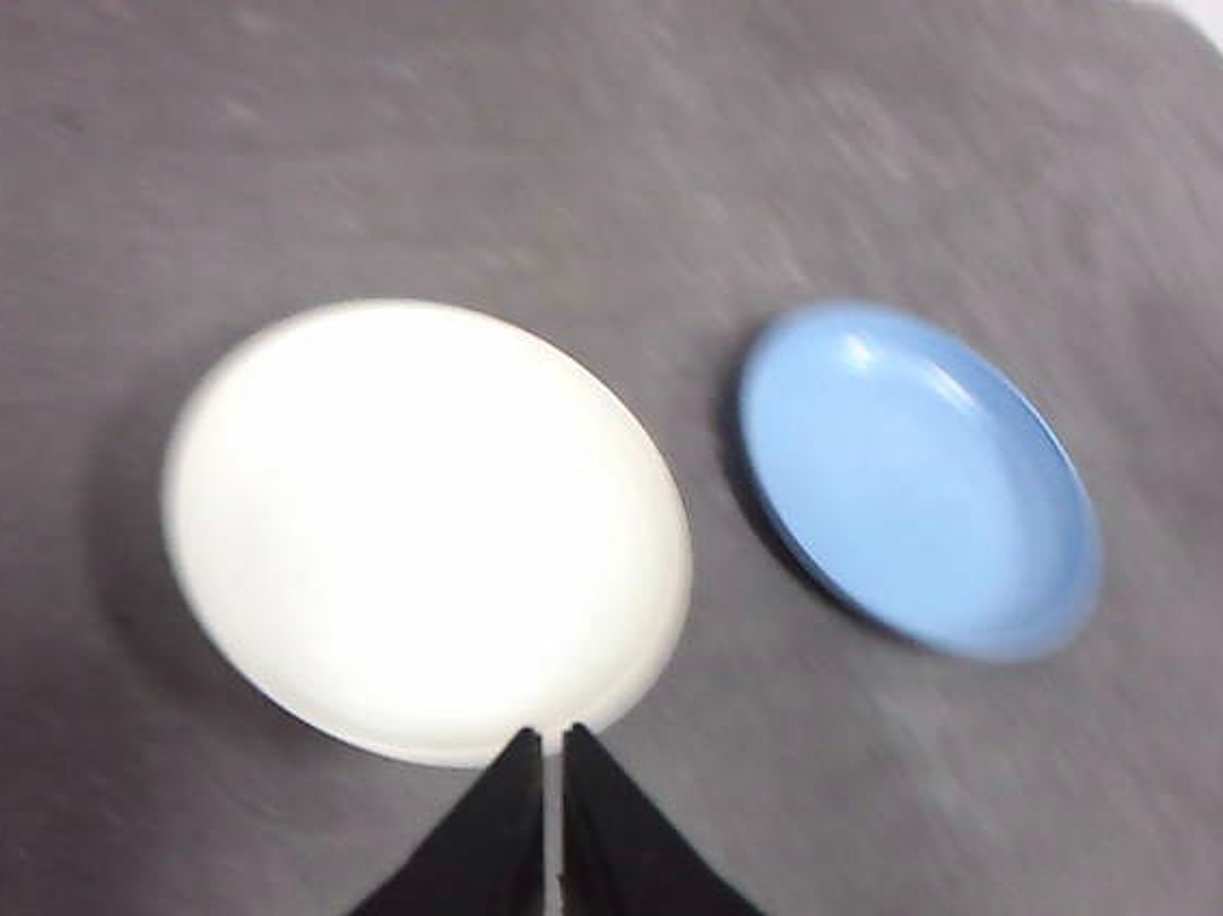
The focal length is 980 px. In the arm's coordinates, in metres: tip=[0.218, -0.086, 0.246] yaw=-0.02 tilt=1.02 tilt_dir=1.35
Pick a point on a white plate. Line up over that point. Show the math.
White plate: at (426, 526)
Spot straight below the gripper: below the image
Gap right in the image ≈ 0.011 m
Gap up in the image ≈ 0.184 m
Image right, in the arm's axes = (cos(yaw), sin(yaw)) = (cos(-0.02), sin(-0.02)) = (1.000, -0.020)
Image up, in the arm's axes = (-sin(yaw), cos(yaw)) = (0.020, 1.000)
Move = gap right · image right + gap up · image up = 0.011 · (1.000, -0.020) + 0.184 · (0.020, 1.000) = (0.015, 0.184) m
Target = tip + move = (0.218, -0.086) + (0.015, 0.184) = (0.233, 0.098) m
Length of the move = √(0.015² + 0.184²) = 0.185 m
Lined up already (within 0.02 m)? 0.185 ≥ 0.02, so no
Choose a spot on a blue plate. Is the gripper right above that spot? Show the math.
Blue plate: at (921, 476)
Spot straight below the gripper: below the image
Gap right in the image ≈ 0.268 m
Gap up in the image ≈ 0.270 m
Image right, in the arm's axes = (cos(yaw), sin(yaw)) = (cos(-0.02), sin(-0.02)) = (1.000, -0.020)
Image up, in the arm's axes = (-sin(yaw), cos(yaw)) = (0.020, 1.000)
Move = gap right · image right + gap up · image up = 0.268 · (1.000, -0.020) + 0.270 · (0.020, 1.000) = (0.273, 0.265) m
Target = tip + move = (0.218, -0.086) + (0.273, 0.265) = (0.491, 0.179) m
Length of the move = √(0.273² + 0.265²) = 0.380 m
Lined up (within 0.02 m)? 0.380 ≥ 0.02, so no
